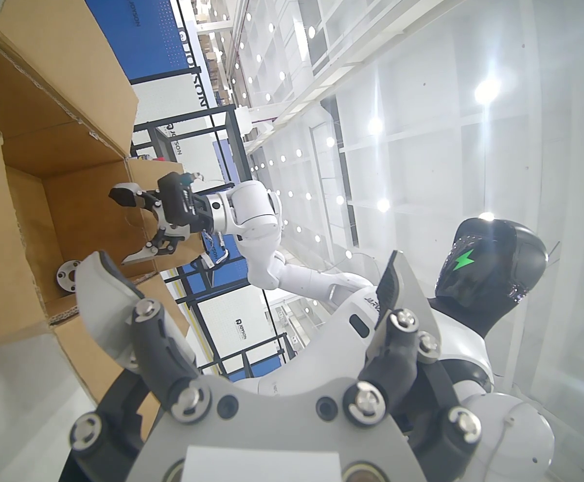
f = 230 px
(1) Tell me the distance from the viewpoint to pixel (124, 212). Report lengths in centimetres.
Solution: About 42.1 centimetres
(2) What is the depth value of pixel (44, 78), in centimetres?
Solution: About 20.0 centimetres
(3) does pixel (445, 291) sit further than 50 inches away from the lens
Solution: No
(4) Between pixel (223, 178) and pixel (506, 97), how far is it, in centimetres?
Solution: About 314.8 centimetres
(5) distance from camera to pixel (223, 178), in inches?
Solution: About 117.1 inches
